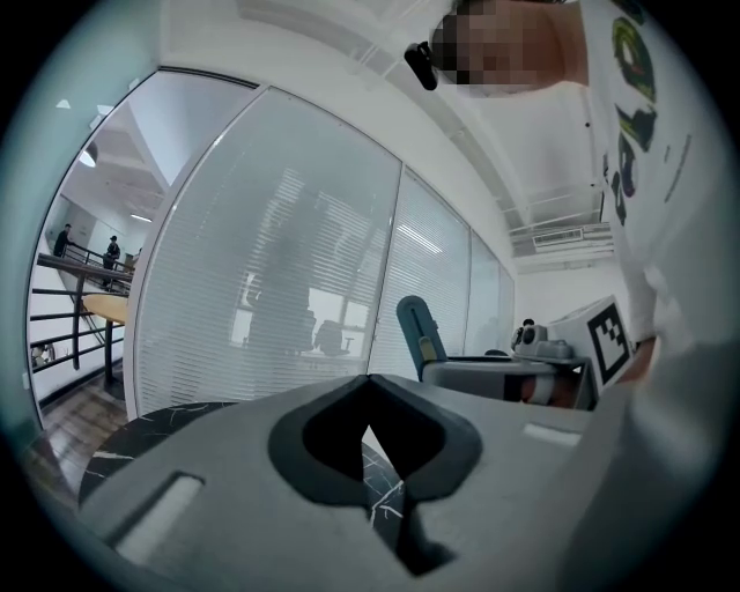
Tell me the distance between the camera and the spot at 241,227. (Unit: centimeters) 62.8cm
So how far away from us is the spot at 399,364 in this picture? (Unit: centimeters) 107.7cm
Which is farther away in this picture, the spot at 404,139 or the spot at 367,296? the spot at 404,139
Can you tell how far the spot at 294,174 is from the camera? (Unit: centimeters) 75.7cm
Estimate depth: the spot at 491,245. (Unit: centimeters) 220.3cm
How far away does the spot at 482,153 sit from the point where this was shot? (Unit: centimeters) 177.1cm
